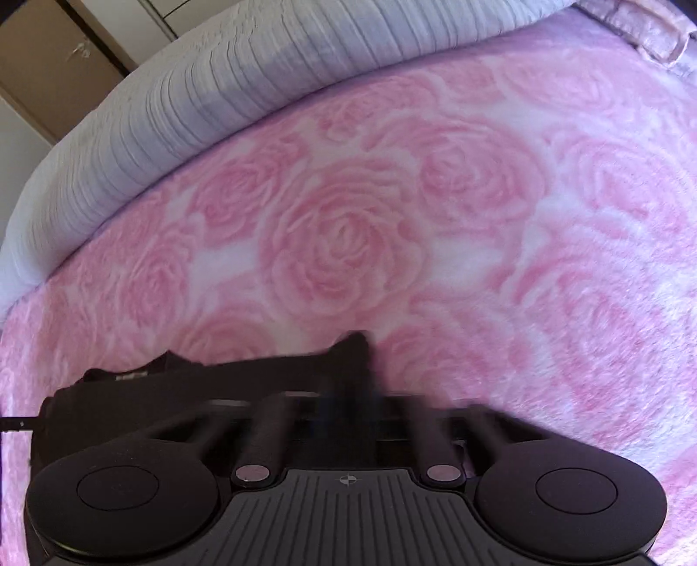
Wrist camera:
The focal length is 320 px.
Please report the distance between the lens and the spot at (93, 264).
0.388 m.
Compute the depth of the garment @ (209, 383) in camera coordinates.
0.187 m.
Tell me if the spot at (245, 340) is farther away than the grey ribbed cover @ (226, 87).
No.
